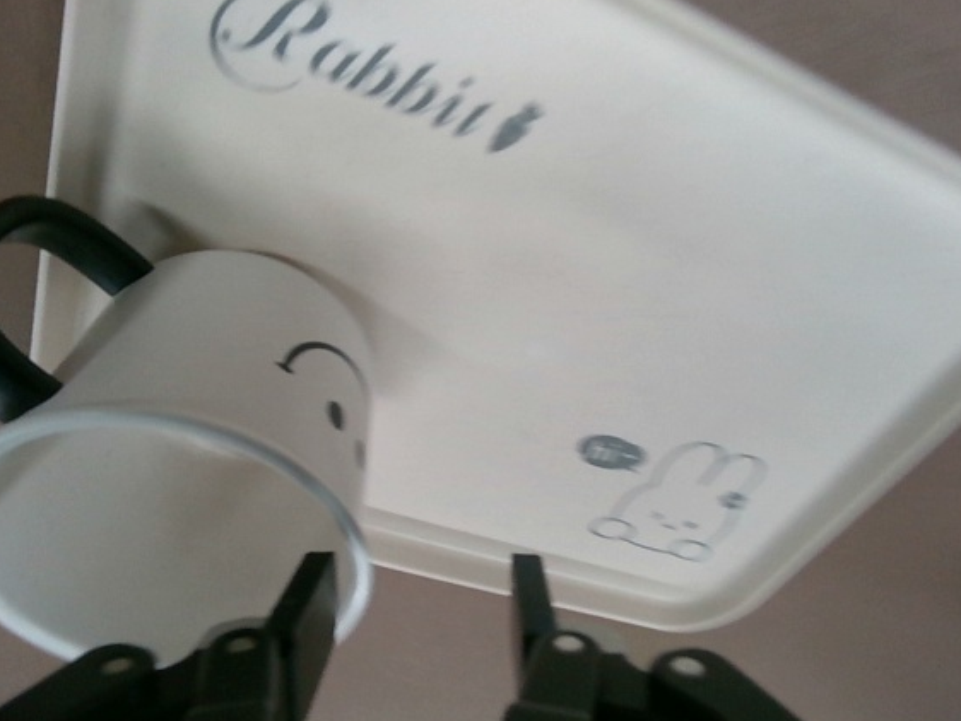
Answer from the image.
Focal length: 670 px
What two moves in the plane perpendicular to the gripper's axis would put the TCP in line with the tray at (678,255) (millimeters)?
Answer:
right by 78 mm; up by 92 mm
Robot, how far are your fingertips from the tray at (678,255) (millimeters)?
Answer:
131 mm
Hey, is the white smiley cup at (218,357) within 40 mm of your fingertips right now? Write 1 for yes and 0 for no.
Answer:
0
